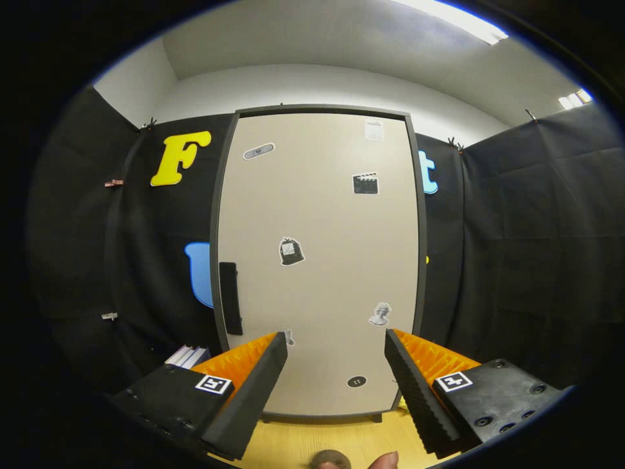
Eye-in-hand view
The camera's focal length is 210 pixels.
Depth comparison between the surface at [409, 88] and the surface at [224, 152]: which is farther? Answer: the surface at [409, 88]
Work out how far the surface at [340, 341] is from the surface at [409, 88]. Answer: 177.0 cm
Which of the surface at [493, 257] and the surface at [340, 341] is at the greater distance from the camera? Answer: the surface at [493, 257]
